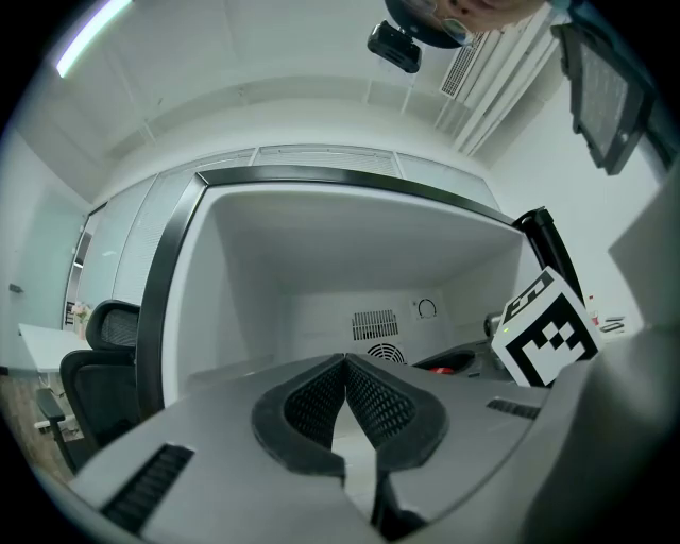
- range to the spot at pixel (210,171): 8.4 cm
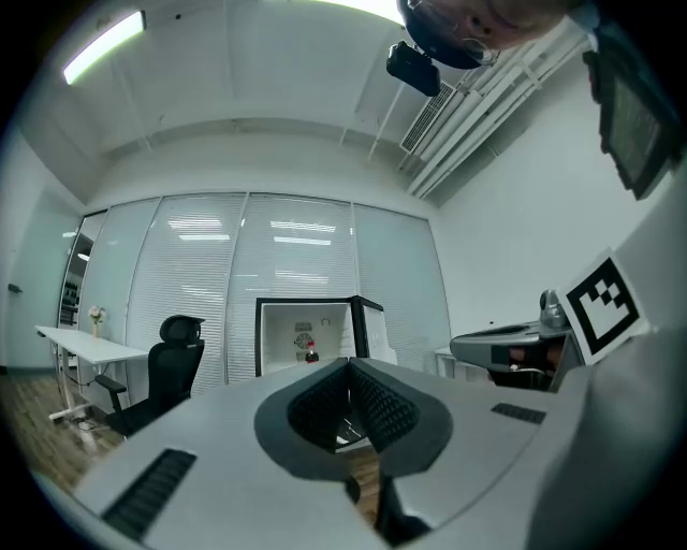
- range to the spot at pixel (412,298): 156.2 cm
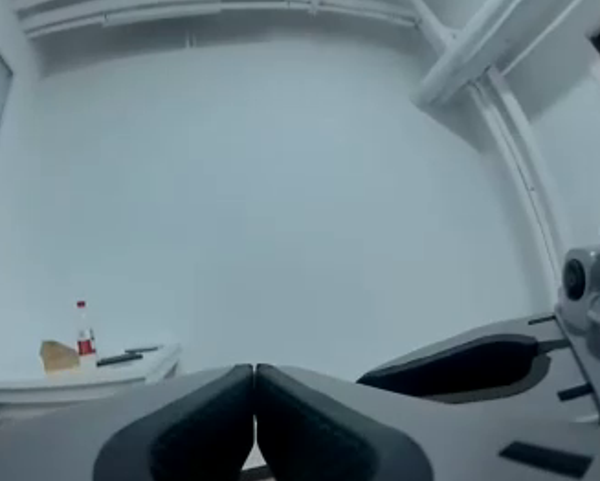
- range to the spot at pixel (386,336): 145.5 cm
